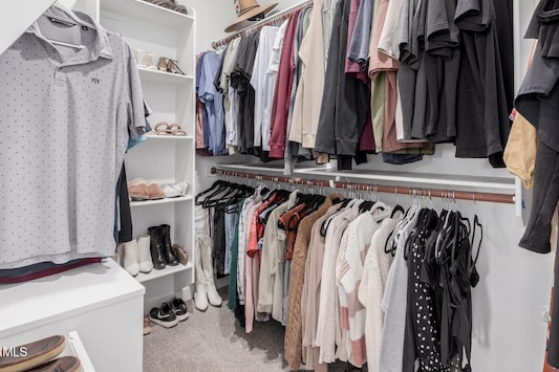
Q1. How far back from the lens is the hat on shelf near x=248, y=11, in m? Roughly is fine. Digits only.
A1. 2.2

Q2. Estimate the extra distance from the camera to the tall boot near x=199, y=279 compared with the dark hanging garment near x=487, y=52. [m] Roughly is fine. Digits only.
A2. 1.0

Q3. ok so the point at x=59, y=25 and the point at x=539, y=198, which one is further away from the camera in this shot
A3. point at x=59, y=25

